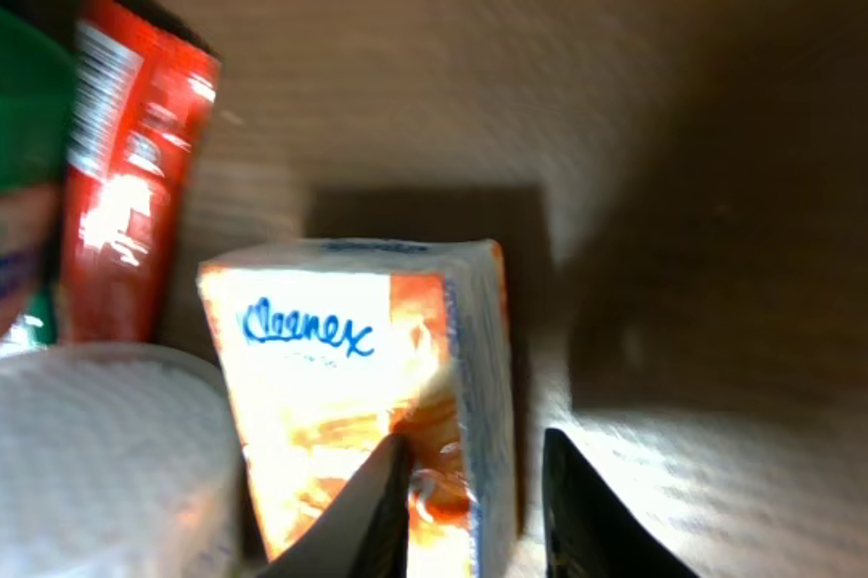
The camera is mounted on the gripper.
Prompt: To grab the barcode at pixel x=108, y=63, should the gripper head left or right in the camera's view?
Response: left

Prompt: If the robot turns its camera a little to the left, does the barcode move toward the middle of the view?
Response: yes

